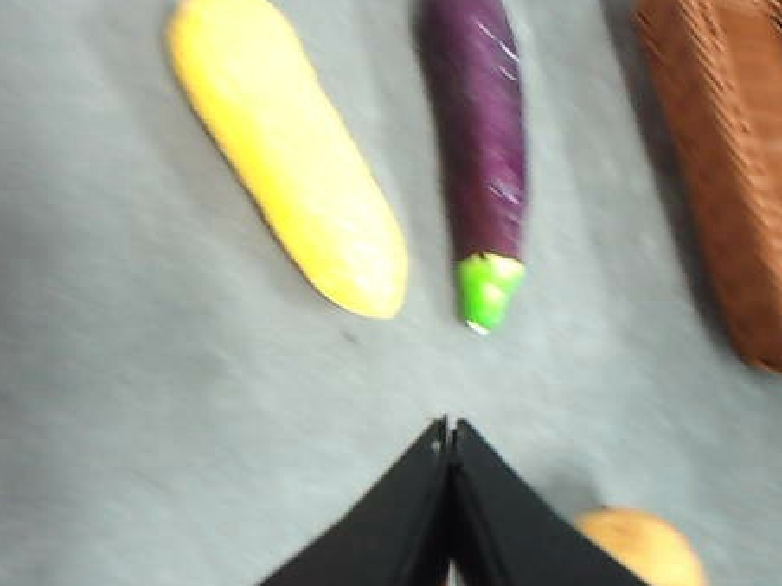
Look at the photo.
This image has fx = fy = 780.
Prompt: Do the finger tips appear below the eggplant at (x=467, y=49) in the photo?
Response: Yes.

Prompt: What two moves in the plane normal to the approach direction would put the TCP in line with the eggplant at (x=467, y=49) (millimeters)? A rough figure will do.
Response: Shift it 8 millimetres right and 49 millimetres up.

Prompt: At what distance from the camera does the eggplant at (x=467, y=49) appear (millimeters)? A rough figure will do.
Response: The eggplant at (x=467, y=49) sits about 343 millimetres away.

